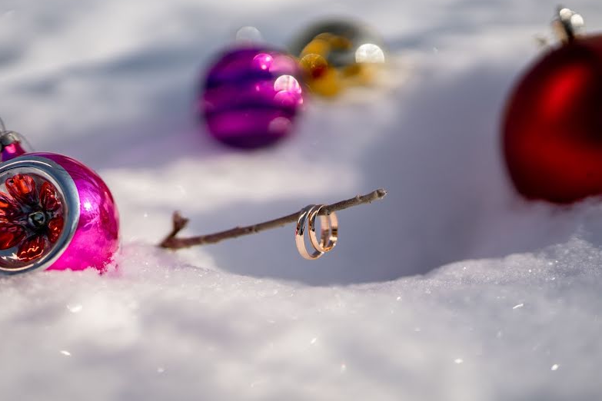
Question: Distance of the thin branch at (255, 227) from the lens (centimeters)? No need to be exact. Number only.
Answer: 41

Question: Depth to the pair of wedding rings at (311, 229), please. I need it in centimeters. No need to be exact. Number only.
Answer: 38

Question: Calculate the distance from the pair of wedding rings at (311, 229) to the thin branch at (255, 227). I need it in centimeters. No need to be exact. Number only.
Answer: 3

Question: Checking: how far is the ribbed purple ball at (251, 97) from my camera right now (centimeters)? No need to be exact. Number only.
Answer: 53

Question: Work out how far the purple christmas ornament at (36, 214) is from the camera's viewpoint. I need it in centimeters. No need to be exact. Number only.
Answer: 38

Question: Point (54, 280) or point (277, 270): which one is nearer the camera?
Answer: point (54, 280)

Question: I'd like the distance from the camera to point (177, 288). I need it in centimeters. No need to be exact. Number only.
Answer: 38

